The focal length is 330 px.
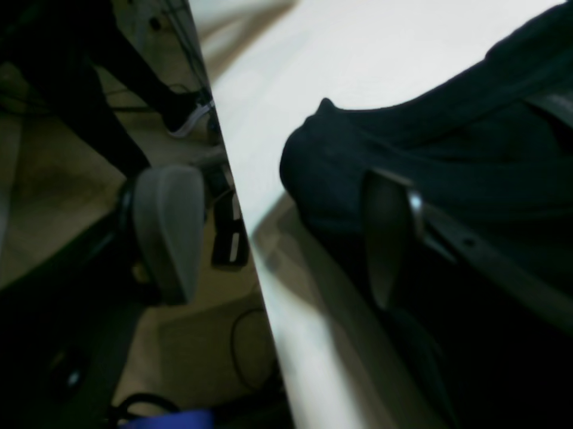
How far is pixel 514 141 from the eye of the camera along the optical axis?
19.5cm

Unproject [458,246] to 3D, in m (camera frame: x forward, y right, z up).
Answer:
(0.070, 0.037, -0.007)

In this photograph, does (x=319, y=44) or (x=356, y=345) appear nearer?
(x=356, y=345)

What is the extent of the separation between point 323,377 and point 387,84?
199 millimetres

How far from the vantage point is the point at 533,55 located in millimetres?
210

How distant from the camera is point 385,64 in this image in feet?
0.800

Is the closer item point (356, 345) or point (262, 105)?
point (356, 345)

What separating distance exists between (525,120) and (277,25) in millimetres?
205

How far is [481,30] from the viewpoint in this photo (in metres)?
0.240

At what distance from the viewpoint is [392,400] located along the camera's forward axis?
16.2 cm

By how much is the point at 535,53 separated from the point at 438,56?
58 millimetres

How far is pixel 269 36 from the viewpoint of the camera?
0.282 metres

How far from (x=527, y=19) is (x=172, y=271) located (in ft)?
0.975

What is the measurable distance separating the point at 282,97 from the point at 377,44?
83 mm

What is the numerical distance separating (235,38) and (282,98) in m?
0.088

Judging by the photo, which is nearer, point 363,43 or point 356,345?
point 356,345

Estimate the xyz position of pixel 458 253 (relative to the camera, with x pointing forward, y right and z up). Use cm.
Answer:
(6.9, 3.6, -0.8)

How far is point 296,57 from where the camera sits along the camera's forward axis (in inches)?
10.47

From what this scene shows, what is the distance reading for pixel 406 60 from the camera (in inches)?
9.51

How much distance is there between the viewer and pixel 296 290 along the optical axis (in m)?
0.192

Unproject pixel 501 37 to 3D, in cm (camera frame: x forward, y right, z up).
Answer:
(23.3, 15.2, 12.6)
